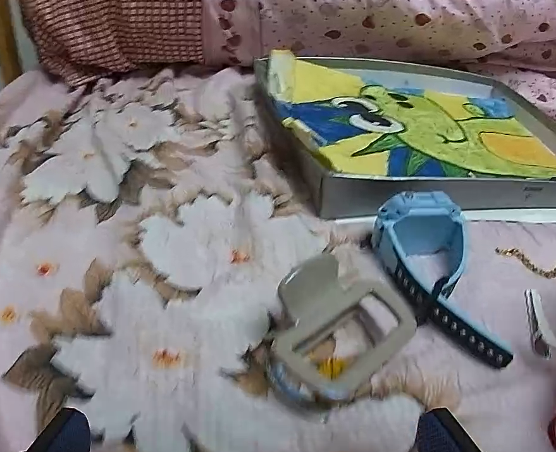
Question: Need depth of point [237, 191] from the camera. Measure in cm.
Answer: Close to 26.8 cm.

Question: How far does point [30, 13] sit from point [237, 191] (cm)?
Answer: Roughly 41.1 cm.

Question: In this picture, how far from the camera is point [48, 99] (cm)?
Answer: Somewhere near 40.2 cm.

Question: Which of these is closer to the viewer: point [30, 13] or point [57, 309]?
Answer: point [57, 309]

